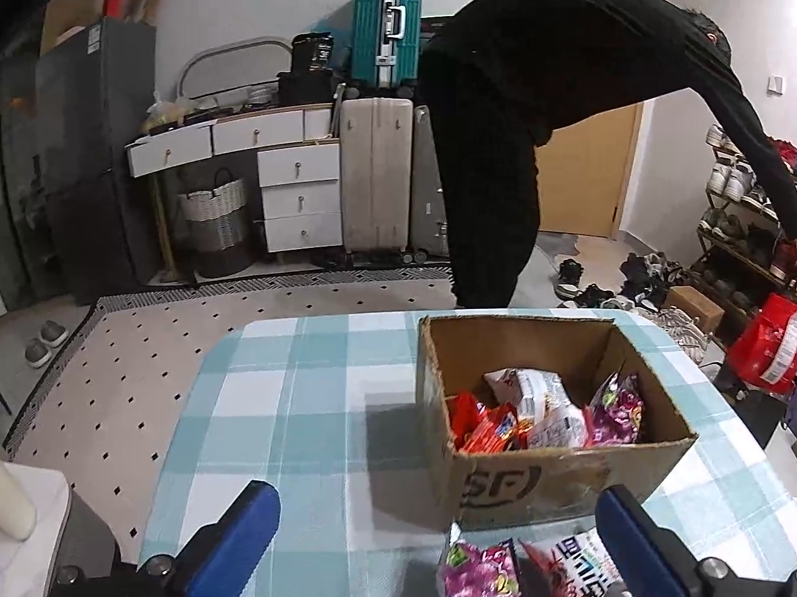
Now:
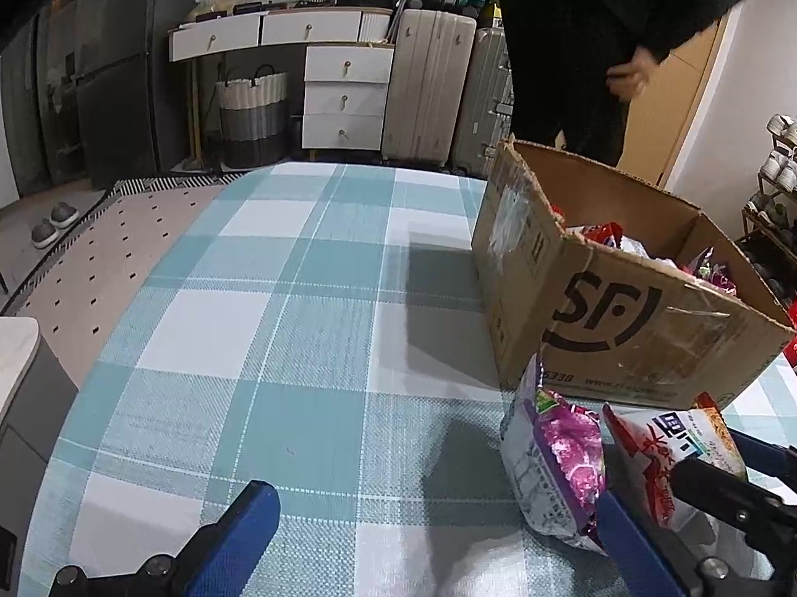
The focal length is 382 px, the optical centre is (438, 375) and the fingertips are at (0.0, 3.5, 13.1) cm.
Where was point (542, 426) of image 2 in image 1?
[452, 580]
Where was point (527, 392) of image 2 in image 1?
[451, 547]
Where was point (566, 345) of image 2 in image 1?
[480, 506]
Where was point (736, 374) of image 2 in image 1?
[654, 467]
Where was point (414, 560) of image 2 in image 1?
out of view
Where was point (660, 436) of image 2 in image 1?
[559, 559]
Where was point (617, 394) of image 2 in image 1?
[536, 519]
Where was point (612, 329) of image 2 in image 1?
[511, 492]
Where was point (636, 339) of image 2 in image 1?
[534, 492]
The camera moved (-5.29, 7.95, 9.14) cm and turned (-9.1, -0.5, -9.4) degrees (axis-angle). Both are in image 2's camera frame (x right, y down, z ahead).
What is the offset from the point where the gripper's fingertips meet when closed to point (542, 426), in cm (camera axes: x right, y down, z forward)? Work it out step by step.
Match in image 1: (452, 580)
Lens distortion: significant, but it mostly cancels in the depth
Without the rotation = (452, 580) rotated by (9.1, 0.5, 9.4) degrees = (428, 507)
Shift in x = 428 − 542 = -114 px
Pixels from centre = 428 − 438 = -10 px
Depth = (focal length × move right − pixels from centre × move ahead) / shift = (382 × (-5.29) − (-10) × 9.14) / (-114) = (-2020.78 − (-91.4)) / (-114) = -1929.38 / (-114) = 16.9 cm
Right of the camera ≈ 4.8 cm
Down from the camera ≈ 2.3 cm
From the fingertips = (right, down, depth) − fingertips = (4.8, 2.3, 16.9) − (0.0, 3.5, 13.1) = (4.8, -1.2, 3.8) cm
Would closing now pinch that exact spot? no
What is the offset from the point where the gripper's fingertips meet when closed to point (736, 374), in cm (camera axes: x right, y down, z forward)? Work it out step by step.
Match in image 1: (654, 467)
Lens distortion: too large to triangulate
Depth ≈ 22.8 cm
Right of the camera ≈ 23.0 cm
Down from the camera ≈ -0.1 cm
From the fingertips = (right, down, depth) − fingertips = (23.0, -0.1, 22.8) − (0.0, 3.5, 13.1) = (23.0, -3.6, 9.7) cm
Would closing now pinch that exact spot? no
